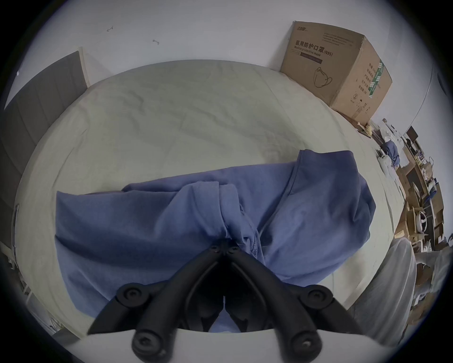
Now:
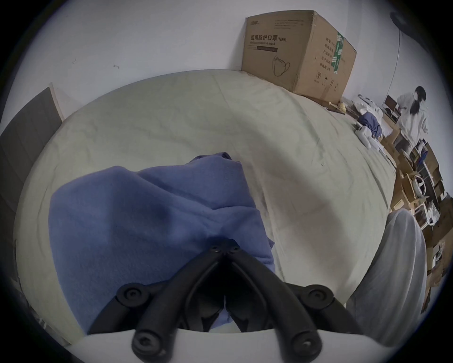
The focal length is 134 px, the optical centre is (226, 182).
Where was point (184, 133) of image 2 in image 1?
[251, 129]
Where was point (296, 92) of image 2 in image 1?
[333, 107]
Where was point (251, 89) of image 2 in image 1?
[296, 96]
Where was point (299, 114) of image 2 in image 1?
[338, 132]
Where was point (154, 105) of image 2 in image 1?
[209, 90]
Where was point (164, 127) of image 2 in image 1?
[229, 117]
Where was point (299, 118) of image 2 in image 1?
[338, 137]
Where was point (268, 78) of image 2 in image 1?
[307, 87]
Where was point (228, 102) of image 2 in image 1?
[282, 107]
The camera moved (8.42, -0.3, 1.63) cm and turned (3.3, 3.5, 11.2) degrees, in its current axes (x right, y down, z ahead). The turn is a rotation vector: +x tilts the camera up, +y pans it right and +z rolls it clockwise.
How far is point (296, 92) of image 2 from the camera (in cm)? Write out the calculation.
In image 1: (333, 107)
Lens distortion: too large to triangulate
Depth by eye ≈ 51.8 cm
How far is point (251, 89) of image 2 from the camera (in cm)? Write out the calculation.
In image 1: (296, 96)
Lens distortion: too large to triangulate
Depth by eye ≈ 42.4 cm
